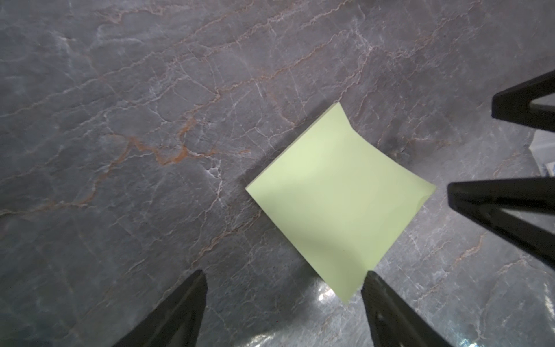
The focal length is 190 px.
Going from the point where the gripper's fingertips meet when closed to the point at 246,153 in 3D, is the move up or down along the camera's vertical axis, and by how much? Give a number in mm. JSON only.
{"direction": "up", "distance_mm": 61}

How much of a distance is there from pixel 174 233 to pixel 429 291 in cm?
16.6

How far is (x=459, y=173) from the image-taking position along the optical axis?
14.9cm

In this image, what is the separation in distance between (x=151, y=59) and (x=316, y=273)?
0.151 meters

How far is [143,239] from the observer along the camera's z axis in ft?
0.325

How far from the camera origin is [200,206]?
107 millimetres

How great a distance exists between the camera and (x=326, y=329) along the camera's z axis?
0.113m

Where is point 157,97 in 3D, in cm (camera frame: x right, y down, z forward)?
(-7.0, -3.9, 10.8)

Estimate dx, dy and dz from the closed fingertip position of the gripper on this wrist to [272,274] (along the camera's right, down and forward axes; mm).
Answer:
(-6, 5, 15)

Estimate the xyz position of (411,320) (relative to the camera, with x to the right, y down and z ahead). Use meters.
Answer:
(0.041, 0.044, 0.061)

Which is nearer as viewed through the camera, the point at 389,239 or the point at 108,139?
the point at 108,139

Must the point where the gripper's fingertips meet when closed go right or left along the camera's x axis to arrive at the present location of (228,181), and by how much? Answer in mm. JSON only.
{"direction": "left", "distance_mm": 31}

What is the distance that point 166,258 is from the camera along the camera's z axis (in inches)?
3.94

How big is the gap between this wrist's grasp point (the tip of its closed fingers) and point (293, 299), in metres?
0.025

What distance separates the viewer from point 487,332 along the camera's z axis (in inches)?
5.38

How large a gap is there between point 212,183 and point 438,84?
0.607 ft

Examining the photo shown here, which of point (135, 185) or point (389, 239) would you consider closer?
point (135, 185)

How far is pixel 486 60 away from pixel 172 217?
275mm

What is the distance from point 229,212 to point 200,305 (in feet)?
0.141

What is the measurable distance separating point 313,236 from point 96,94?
0.139 metres

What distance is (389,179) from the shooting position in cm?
12.9

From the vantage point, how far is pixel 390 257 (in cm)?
12.8

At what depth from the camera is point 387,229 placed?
0.125m

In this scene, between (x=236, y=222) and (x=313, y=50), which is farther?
(x=313, y=50)

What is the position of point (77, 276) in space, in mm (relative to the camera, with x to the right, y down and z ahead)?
(-97, 46, 91)
